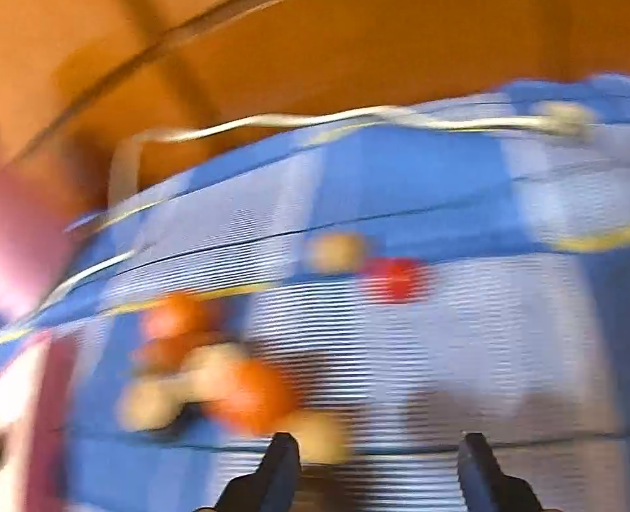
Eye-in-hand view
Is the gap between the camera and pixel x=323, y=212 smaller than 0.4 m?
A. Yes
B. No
A.

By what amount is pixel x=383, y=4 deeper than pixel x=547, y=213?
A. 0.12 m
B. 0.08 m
A.

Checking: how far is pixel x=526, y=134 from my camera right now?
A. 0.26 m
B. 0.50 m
A.

